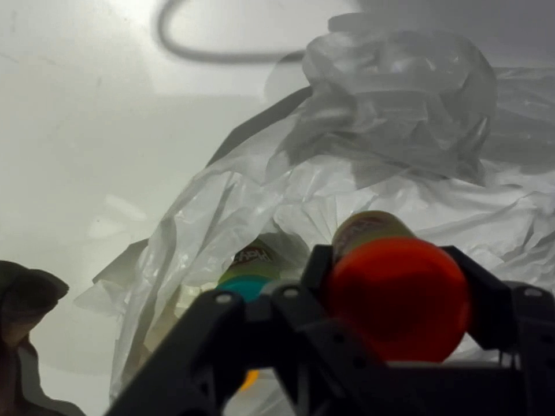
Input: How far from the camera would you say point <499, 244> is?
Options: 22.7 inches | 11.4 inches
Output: 11.4 inches
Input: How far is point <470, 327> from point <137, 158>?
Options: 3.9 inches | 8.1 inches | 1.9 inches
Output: 8.1 inches
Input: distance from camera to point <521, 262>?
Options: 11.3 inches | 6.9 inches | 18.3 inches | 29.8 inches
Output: 11.3 inches
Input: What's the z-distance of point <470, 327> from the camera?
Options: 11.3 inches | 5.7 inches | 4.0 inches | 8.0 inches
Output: 5.7 inches
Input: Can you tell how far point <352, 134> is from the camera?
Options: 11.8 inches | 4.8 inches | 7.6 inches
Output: 7.6 inches
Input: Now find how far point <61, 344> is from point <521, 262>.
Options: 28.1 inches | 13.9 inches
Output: 13.9 inches
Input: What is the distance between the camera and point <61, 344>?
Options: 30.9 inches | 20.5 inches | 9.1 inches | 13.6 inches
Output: 13.6 inches
